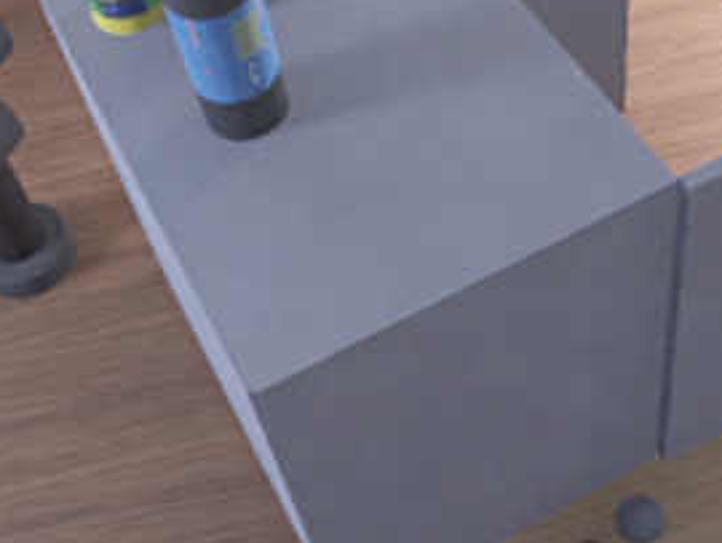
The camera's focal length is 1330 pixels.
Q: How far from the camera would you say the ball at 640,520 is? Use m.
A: 1.078
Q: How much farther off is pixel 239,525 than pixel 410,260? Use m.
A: 0.343
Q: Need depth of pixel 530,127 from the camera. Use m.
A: 0.878
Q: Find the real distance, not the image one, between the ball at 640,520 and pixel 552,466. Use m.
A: 0.087
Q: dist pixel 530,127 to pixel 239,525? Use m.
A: 0.486
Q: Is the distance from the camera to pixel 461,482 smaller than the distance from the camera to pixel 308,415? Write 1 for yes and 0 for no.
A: 0
